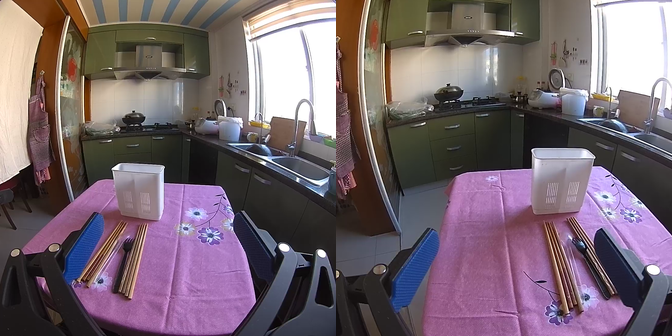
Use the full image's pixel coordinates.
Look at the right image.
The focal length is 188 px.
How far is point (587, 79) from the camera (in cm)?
156.0
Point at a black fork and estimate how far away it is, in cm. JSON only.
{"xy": [588, 262], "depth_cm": 33.2}
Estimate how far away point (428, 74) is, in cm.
177.8
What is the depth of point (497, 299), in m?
0.27
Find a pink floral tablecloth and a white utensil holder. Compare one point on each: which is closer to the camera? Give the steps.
Pink floral tablecloth: pixel (493, 253), depth ~ 36.2 cm
White utensil holder: pixel (562, 181), depth ~ 42.5 cm
Compare the depths: 36.2 < 42.5
Answer: pink floral tablecloth
